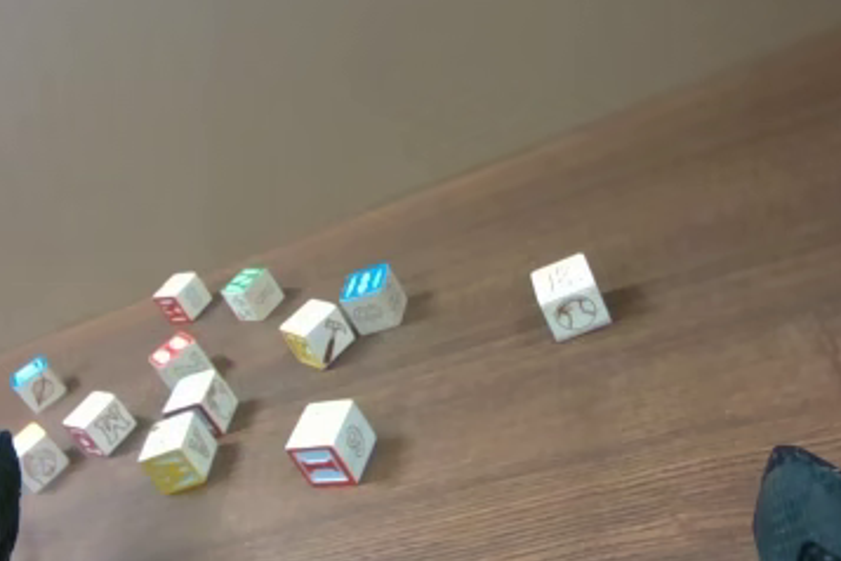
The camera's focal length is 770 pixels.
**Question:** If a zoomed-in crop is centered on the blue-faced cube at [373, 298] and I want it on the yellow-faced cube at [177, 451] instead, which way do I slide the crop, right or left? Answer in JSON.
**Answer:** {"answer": "left"}

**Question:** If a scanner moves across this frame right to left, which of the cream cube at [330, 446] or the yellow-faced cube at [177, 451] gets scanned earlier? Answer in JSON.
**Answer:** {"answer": "the cream cube"}

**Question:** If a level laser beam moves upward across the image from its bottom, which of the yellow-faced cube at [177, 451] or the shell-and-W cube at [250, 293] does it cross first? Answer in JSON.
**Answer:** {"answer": "the yellow-faced cube"}

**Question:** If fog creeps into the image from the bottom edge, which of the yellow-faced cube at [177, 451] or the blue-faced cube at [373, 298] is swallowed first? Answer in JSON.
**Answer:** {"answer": "the yellow-faced cube"}

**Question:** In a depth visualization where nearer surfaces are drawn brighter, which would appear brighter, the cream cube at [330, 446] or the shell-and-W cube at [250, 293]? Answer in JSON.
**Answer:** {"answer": "the cream cube"}

